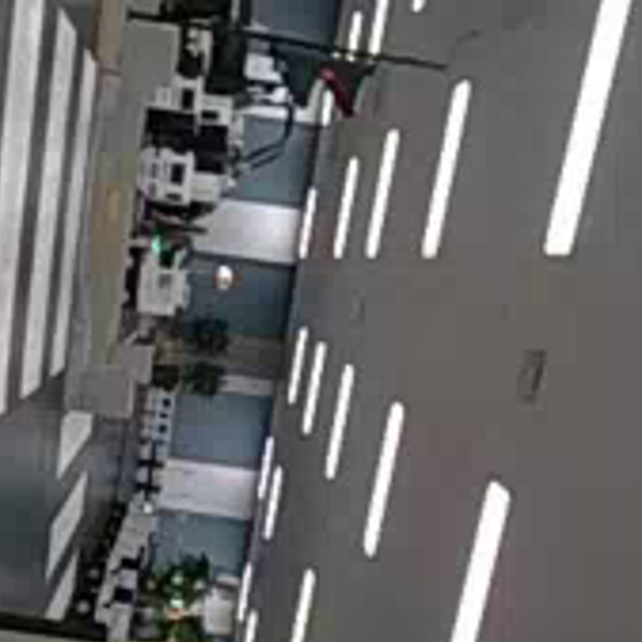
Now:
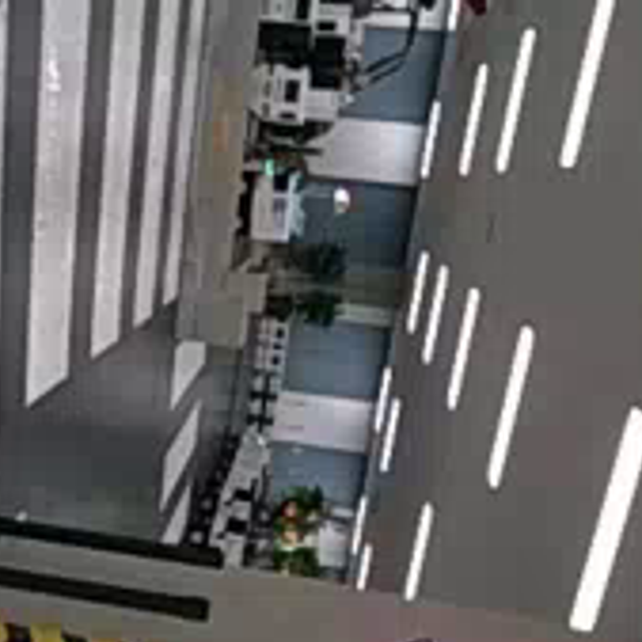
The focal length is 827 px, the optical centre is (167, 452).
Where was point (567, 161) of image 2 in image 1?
[429, 251]
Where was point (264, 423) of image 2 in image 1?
[150, 491]
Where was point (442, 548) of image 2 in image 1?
[323, 614]
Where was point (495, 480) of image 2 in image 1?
[371, 549]
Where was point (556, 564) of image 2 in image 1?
[428, 629]
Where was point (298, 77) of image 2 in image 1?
[183, 161]
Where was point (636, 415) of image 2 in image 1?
[494, 490]
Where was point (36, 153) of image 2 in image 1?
out of view
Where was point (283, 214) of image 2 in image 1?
[168, 289]
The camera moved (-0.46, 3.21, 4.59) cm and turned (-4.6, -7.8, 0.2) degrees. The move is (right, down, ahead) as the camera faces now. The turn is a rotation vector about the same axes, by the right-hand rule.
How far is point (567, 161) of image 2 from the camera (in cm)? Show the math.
In image 1: (429, 251)
Lens distortion: small
Without the rotation = (429, 251) rotated by (4.6, 7.8, -0.2) degrees = (567, 164)
Shift in y = 164 - 161 = 3 px, too small to triangulate
Depth by eye ≈ 580.5 cm
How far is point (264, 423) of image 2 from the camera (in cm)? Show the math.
In image 1: (150, 491)
Lens distortion: small
Without the rotation = (150, 491) rotated by (4.6, 7.8, -0.2) degrees = (263, 424)
Shift in x = 263 - 264 = -1 px, too small to triangulate
Depth by eye ≈ 1533.0 cm
